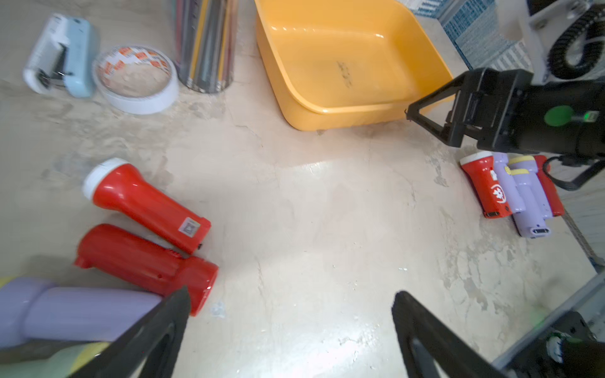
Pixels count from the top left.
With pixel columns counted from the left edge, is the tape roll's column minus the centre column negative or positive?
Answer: Negative
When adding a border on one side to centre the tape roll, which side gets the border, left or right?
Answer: Left
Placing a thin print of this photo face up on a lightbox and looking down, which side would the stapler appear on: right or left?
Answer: Left
